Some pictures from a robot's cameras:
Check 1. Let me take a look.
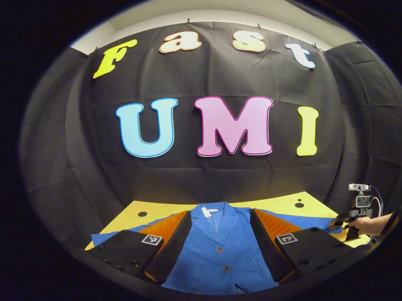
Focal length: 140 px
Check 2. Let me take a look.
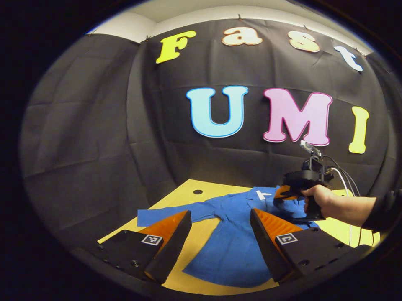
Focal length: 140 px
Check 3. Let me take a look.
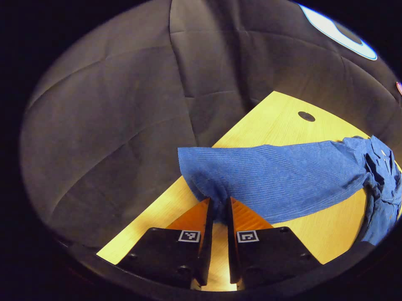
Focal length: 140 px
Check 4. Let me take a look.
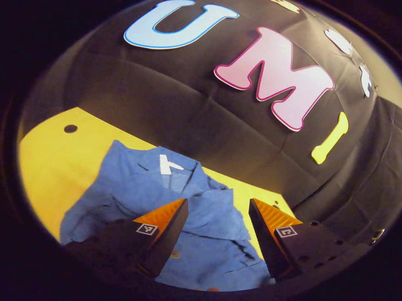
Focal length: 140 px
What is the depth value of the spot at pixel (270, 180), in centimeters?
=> 52.2
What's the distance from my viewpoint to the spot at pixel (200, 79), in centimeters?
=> 29.0
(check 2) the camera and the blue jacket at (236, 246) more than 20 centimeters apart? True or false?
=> true
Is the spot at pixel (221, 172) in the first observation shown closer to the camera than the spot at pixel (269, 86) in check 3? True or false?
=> false
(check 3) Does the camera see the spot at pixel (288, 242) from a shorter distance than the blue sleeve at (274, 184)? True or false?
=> true
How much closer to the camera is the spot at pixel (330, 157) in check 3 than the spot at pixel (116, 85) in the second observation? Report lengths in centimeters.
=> 52.3
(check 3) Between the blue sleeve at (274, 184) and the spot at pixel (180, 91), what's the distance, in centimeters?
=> 47.8
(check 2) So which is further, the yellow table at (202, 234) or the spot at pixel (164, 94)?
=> spot at pixel (164, 94)
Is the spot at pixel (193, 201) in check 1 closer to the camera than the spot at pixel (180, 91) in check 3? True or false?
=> false
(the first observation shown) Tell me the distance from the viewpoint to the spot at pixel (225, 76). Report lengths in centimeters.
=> 51.1
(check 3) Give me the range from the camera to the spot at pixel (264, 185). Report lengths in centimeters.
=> 16.8
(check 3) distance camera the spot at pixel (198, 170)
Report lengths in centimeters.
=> 19.2
